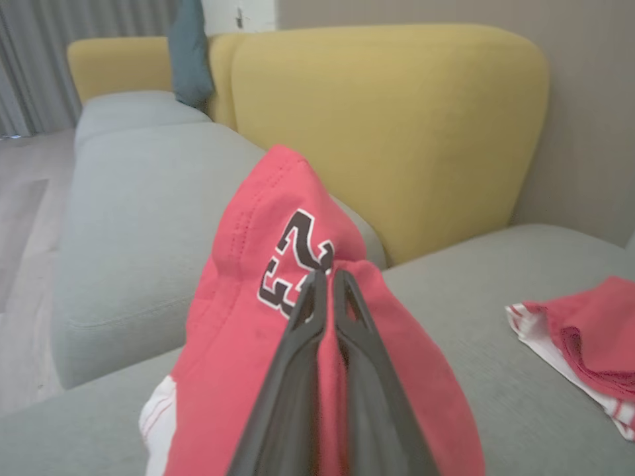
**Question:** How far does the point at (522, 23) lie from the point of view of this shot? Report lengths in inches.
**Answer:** 25.3

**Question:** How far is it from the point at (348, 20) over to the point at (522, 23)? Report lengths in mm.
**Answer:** 637

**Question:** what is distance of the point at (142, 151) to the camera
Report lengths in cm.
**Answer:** 95.5

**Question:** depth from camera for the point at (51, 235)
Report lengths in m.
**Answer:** 1.284

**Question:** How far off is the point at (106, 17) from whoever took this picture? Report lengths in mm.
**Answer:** 2692

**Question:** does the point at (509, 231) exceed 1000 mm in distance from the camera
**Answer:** No

